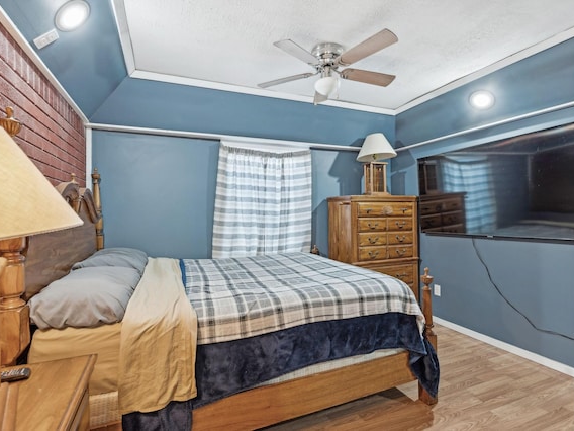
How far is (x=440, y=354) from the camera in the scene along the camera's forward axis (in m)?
2.67

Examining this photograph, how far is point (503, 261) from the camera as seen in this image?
2.75 meters

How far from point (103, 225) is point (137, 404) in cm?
202

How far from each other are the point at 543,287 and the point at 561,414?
0.94 m

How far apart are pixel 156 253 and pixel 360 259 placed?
2.12 m

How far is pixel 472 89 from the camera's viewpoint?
3.02 m

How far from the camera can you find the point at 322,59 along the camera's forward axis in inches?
89.9

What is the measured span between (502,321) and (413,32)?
259cm

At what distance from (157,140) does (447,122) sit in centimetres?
307

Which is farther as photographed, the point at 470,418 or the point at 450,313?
the point at 450,313

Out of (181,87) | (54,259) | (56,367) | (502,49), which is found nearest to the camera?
(56,367)

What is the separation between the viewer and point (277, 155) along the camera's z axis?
11.3 ft

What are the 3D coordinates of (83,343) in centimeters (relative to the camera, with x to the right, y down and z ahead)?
(-88, 55, 126)

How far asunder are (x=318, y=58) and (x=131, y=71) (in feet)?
5.96

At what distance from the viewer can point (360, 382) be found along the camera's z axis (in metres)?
1.77

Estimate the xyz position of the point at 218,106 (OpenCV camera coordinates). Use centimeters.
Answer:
(-74, -117, 319)

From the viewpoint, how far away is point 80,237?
217cm

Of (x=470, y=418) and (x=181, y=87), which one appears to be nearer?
(x=470, y=418)

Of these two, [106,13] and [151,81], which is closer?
[106,13]

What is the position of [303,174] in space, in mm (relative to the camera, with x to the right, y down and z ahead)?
(192, -485, 3545)

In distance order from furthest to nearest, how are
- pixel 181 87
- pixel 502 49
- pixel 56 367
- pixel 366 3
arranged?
pixel 181 87
pixel 502 49
pixel 366 3
pixel 56 367

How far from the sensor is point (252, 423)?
151 cm

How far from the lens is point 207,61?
2.69 meters
